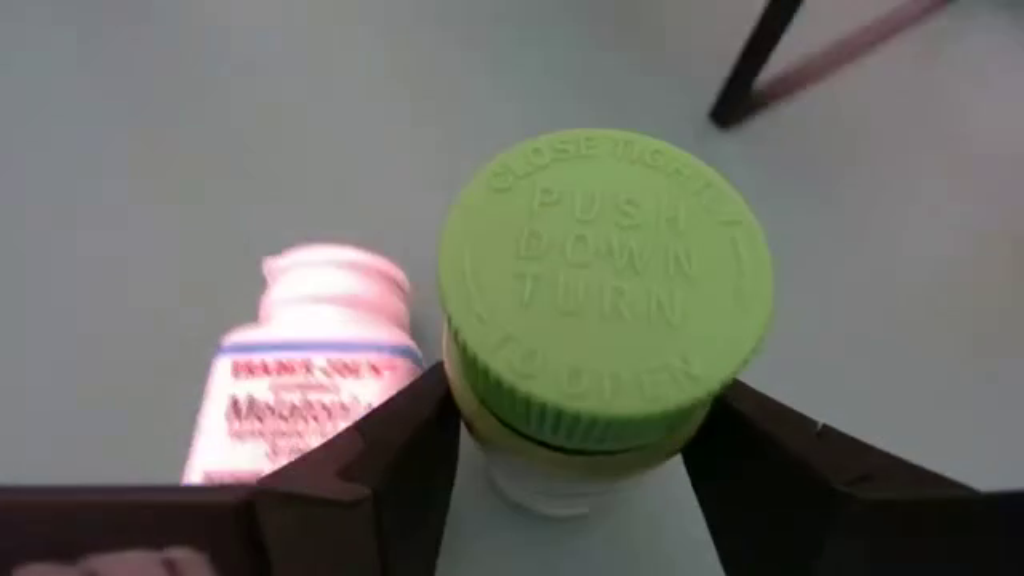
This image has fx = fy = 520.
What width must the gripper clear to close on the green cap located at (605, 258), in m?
0.043 meters
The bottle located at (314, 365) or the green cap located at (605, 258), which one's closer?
the green cap
